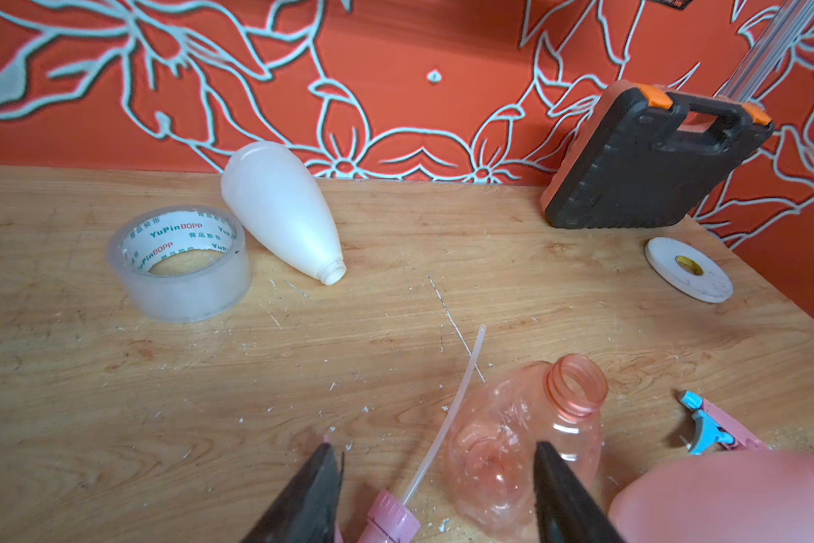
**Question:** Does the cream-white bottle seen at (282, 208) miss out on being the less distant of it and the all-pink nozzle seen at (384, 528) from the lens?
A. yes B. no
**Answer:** A

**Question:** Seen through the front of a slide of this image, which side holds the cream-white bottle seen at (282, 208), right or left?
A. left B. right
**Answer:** A

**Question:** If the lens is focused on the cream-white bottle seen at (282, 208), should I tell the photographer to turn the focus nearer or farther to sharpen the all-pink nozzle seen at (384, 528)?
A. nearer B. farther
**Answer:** A

